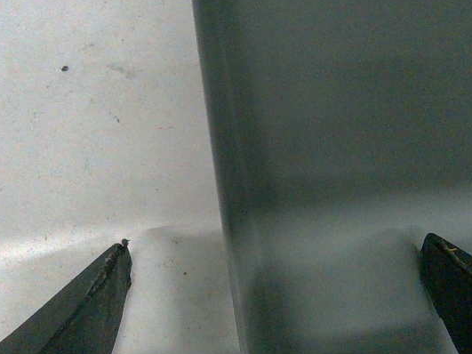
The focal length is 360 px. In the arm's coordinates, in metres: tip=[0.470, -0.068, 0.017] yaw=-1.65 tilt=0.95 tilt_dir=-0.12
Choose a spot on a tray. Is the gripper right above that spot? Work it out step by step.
Tray: at (357, 112)
Where the gripper would land: (268, 254)
Offset right in the image ≈ 0.034 m
Offset up in the image ≈ 0.049 m
Image right, in the arm's axes = (cos(yaw), sin(yaw)) = (cos(-1.65), sin(-1.65)) = (-0.079, -0.997)
Image up, in the arm's axes = (-sin(yaw), cos(yaw)) = (0.997, -0.079)
Move = offset right × image right + offset up × image up = 0.034 × (-0.079, -0.997) + 0.049 × (0.997, -0.079) = (0.046, -0.038) m
Target = tip + move = (0.470, -0.068) + (0.046, -0.038) = (0.516, -0.106) m
Distance to move = √(0.046² + (-0.038)²) = 0.060 m
Lined up (within 0.02 m)? 0.060 ≥ 0.02, so no
